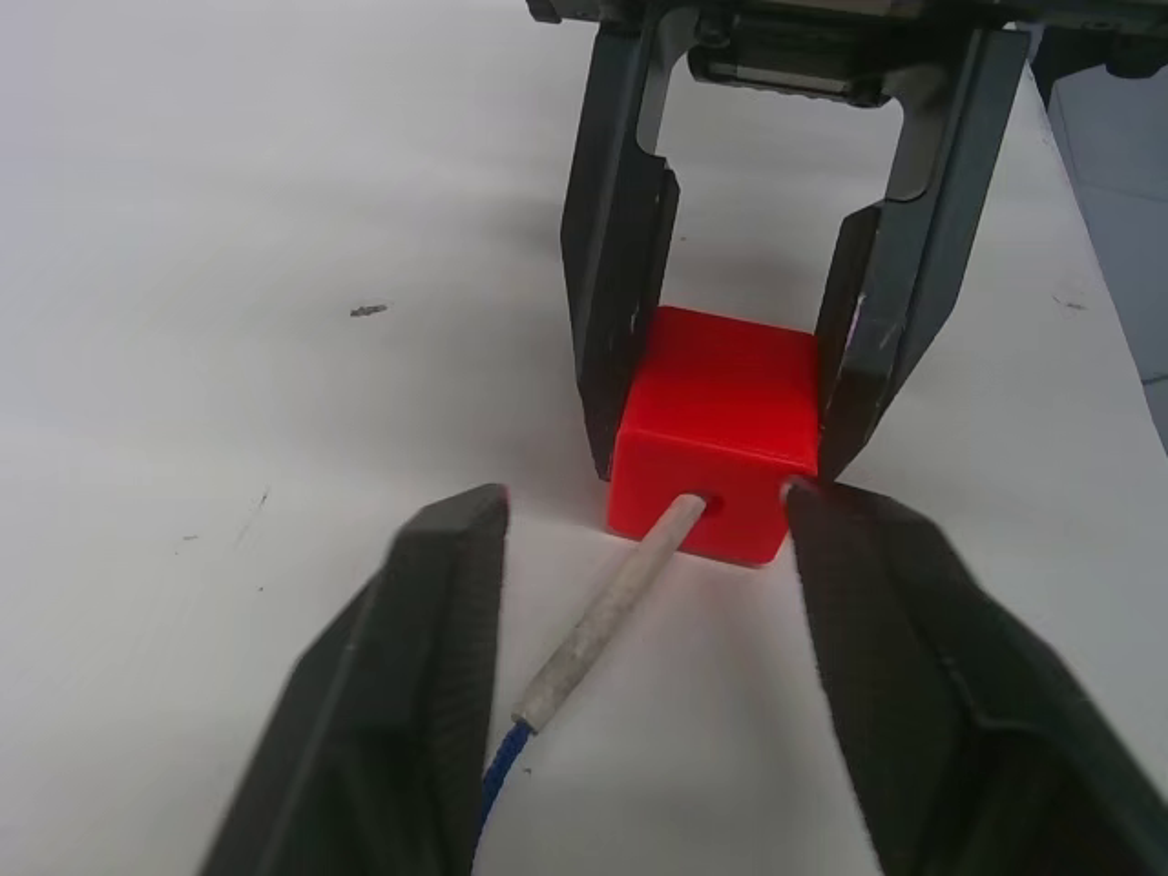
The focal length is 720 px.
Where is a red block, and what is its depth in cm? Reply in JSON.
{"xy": [719, 424], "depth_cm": 10.4}
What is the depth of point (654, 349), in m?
0.114
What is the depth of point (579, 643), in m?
0.109
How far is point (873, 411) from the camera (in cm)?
10.7
